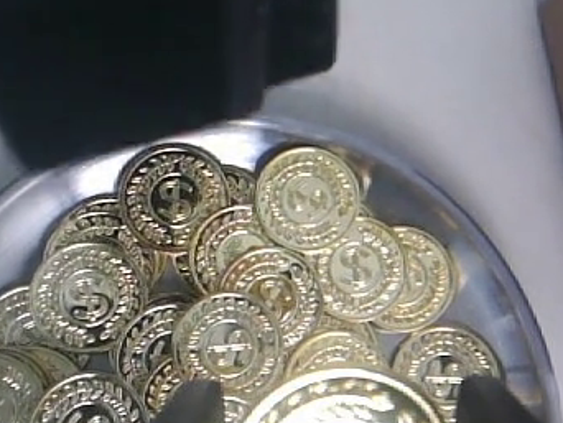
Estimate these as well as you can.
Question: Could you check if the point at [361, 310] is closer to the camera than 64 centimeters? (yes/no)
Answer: Yes

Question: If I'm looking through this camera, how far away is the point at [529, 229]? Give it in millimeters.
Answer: 272 millimeters or so.

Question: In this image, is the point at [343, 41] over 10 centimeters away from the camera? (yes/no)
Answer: Yes

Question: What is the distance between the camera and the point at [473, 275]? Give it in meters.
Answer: I'd estimate 0.261 meters.

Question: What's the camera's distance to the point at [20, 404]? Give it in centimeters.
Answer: 24.1 centimeters.

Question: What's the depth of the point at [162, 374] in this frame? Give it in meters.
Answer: 0.249 meters from the camera.

